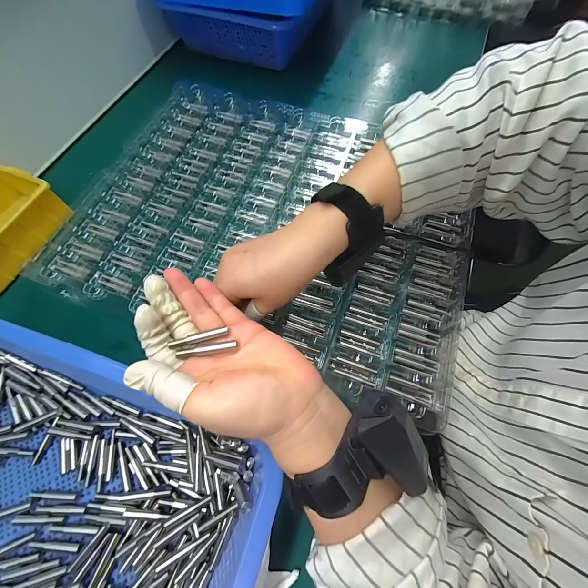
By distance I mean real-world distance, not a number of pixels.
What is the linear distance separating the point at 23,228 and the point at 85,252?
6.9cm

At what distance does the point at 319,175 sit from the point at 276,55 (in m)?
0.262

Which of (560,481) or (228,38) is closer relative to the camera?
(560,481)

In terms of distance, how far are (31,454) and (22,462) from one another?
0.045 feet

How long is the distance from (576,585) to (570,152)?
271mm

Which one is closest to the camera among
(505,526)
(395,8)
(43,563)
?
(505,526)

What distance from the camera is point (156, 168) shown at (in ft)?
1.330

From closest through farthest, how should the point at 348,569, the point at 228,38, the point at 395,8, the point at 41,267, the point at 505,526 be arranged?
the point at 348,569 < the point at 505,526 < the point at 41,267 < the point at 228,38 < the point at 395,8

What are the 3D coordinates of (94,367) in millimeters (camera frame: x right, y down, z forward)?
(-158, 58, 217)

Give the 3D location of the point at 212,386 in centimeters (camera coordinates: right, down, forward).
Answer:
(-4.9, 5.5, 16.3)

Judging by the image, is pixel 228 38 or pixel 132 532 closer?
pixel 132 532

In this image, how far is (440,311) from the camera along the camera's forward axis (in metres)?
0.307

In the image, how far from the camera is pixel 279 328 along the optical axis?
0.298 meters

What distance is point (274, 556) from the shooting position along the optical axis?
236 millimetres

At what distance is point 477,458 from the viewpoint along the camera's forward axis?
22.9 cm

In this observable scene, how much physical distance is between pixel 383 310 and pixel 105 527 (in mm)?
327

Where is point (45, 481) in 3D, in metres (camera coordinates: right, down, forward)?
(-0.231, 0.174, 0.255)

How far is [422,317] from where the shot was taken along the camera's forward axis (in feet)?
1.002

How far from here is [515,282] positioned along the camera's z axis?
2.626 ft

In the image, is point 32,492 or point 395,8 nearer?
point 32,492

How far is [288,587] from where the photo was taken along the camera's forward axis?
0.725 ft

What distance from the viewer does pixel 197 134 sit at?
0.429m

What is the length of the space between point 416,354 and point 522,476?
0.386ft
